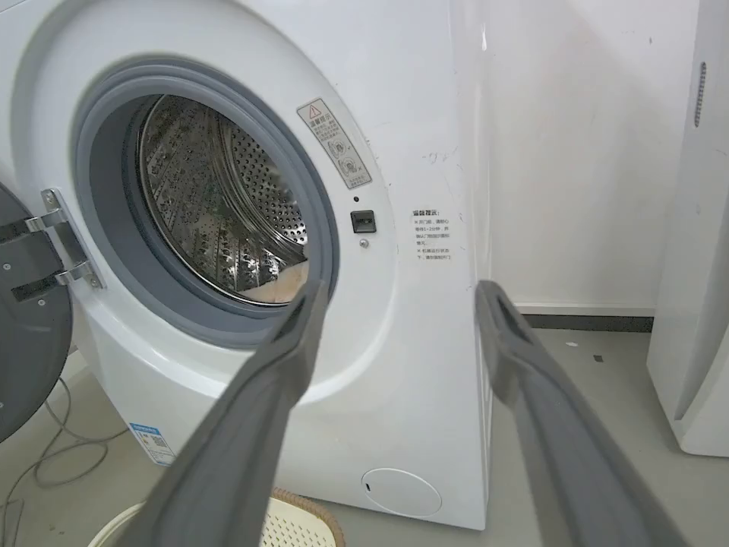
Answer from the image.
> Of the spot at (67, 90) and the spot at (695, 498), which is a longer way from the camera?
the spot at (695, 498)
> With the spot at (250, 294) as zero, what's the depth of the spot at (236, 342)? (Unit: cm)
around -11.2 cm
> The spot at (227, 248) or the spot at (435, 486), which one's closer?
the spot at (435, 486)
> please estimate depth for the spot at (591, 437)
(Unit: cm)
around 6.2 cm
